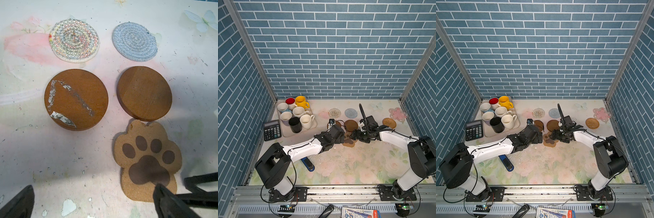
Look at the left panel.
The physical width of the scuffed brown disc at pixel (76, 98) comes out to 4 inches.
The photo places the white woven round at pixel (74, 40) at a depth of 10 inches.
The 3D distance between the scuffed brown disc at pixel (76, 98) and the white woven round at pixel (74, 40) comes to 5 inches.
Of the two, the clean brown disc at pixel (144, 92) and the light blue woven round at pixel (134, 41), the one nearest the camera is the clean brown disc.
